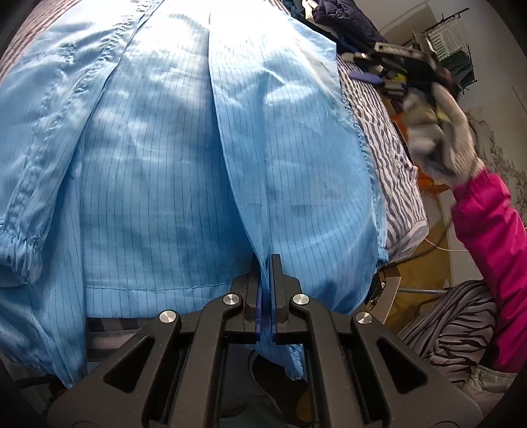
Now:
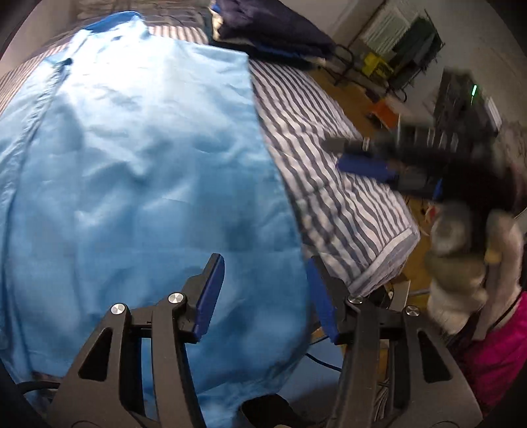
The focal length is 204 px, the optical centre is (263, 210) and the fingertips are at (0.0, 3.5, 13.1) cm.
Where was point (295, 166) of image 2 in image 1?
[371, 145]
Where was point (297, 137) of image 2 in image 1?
[370, 123]
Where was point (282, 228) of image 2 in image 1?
[369, 182]
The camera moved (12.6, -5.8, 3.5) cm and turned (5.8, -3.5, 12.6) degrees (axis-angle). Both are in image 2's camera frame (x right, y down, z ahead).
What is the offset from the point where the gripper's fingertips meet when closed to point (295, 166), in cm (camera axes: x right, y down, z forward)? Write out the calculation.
Same point in image 1: (371, 145)
Lens distortion: too large to triangulate
Estimated depth ≈ 25.0 cm
Right of the camera = (x - centre x) · depth / focal length = (295 - 263) · 25.0 / 204 = 3.9 cm
Down from the camera = (y - centre y) · depth / focal length = (166 - 210) · 25.0 / 204 = -5.4 cm
Offset = (right, down, depth) - fingertips = (3.9, -5.4, 25.0) - (0.0, 3.5, 13.1) = (3.9, -8.9, 11.9) cm
Between the fingers? no
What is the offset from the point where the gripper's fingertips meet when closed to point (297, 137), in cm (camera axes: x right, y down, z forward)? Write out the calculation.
Same point in image 1: (370, 123)
Lens distortion: too large to triangulate
Estimated depth ≈ 27.7 cm
Right of the camera ≈ 4.8 cm
Down from the camera ≈ -10.5 cm
Offset = (right, down, depth) - fingertips = (4.8, -10.5, 27.7) - (0.0, 3.5, 13.1) = (4.8, -14.0, 14.6) cm
Between the fingers? no
